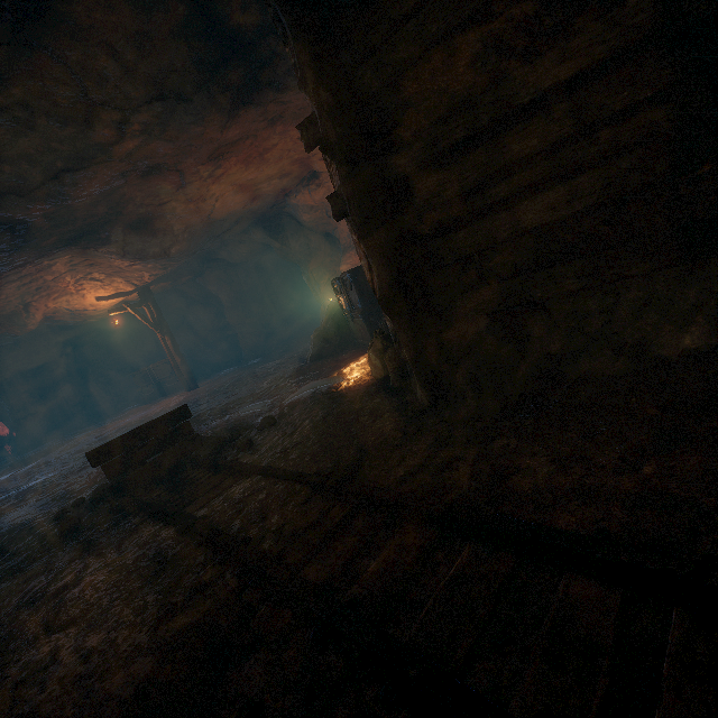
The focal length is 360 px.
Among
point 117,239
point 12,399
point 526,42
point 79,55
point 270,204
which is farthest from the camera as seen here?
point 12,399

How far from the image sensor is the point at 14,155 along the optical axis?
508 centimetres

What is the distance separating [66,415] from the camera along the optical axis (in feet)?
62.0

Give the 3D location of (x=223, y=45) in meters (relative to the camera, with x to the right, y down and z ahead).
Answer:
(-1.86, -4.32, 4.95)

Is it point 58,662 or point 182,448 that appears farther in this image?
point 182,448

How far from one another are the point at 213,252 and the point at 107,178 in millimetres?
9965

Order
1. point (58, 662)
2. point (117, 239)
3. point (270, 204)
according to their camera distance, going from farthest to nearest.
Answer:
point (270, 204) → point (117, 239) → point (58, 662)

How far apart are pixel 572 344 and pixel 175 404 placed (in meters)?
13.2

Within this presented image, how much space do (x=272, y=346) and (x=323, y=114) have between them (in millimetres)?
16290

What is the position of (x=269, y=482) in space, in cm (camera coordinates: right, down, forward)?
(-80, 111, 321)

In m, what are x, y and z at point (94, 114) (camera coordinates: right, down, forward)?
(-3.65, -3.37, 4.96)

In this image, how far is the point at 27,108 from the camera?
4461 mm

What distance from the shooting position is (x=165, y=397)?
17359mm

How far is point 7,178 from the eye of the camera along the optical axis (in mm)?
5449

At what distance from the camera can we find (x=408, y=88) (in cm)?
295

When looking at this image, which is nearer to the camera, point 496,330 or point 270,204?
point 496,330

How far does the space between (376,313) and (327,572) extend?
6.31 metres

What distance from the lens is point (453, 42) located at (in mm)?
2701

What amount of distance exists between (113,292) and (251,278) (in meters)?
6.64

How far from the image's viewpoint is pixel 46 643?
2135 millimetres

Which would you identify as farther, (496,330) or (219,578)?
(496,330)

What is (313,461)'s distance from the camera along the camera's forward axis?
3.27 m

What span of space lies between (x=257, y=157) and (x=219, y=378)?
10169 millimetres
